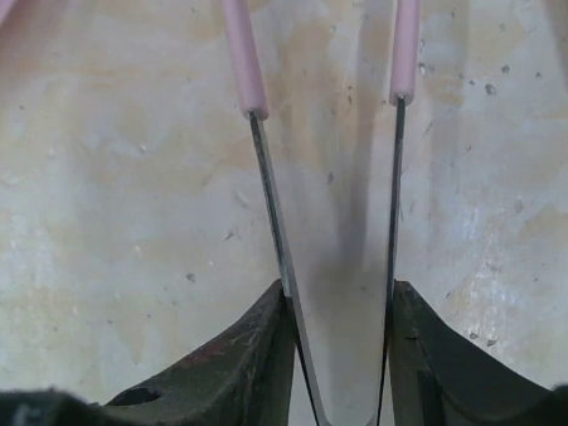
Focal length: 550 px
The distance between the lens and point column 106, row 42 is 17 cm.
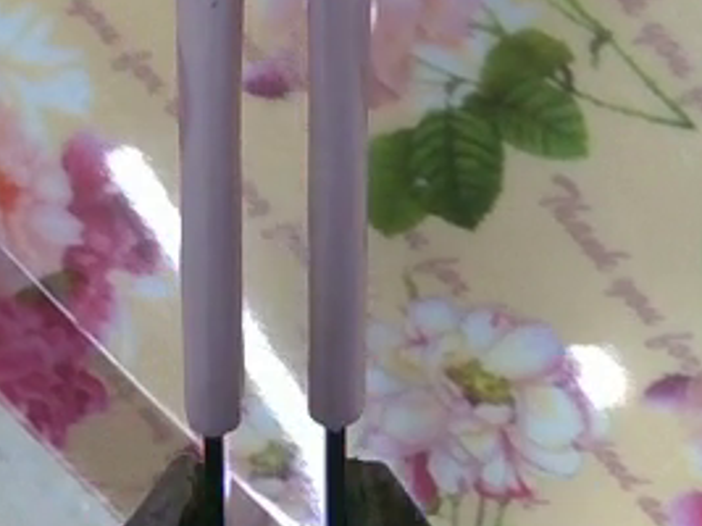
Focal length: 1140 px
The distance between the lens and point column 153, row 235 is 18 cm.
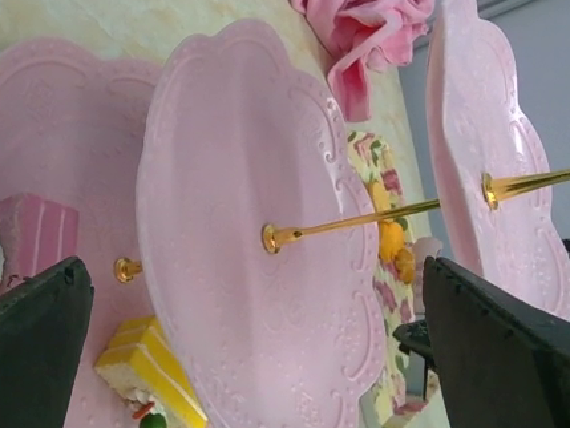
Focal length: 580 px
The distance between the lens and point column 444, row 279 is 13 cm.
